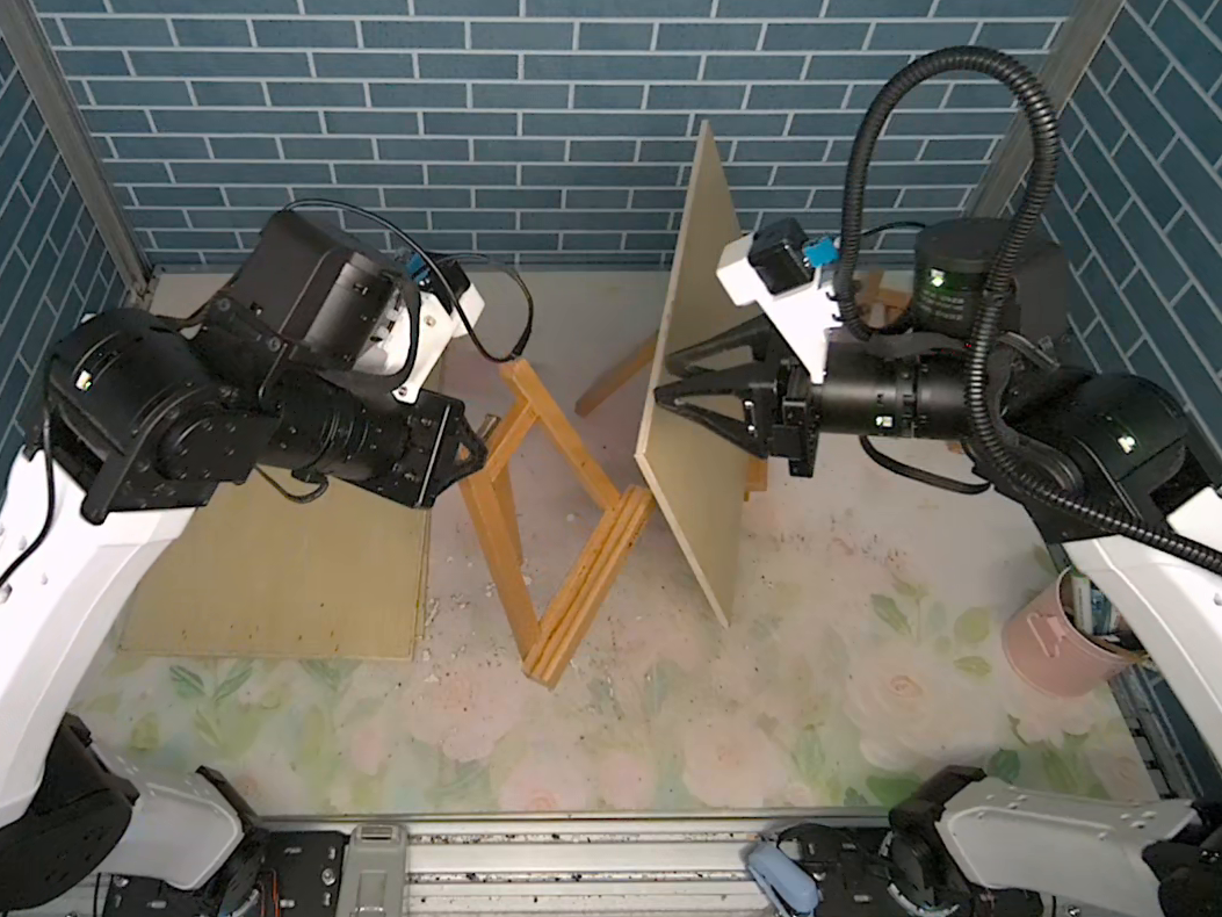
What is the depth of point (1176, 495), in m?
0.407
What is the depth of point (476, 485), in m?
0.583
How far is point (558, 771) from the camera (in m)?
0.811
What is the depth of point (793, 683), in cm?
87.2
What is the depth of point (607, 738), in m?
0.835
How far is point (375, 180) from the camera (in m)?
1.143
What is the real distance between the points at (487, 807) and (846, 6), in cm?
92.0
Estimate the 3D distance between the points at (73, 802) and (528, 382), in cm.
36.1
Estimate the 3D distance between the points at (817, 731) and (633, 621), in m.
0.204
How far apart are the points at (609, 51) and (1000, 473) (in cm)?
71.3
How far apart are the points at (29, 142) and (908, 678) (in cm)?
114.4
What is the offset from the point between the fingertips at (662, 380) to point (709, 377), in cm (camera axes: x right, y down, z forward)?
2.2, -0.3, -4.5
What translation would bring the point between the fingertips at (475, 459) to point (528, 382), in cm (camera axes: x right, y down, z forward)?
3.7, -5.1, 3.4
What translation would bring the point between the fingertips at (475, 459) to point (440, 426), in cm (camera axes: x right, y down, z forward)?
-1.5, -3.2, -10.4
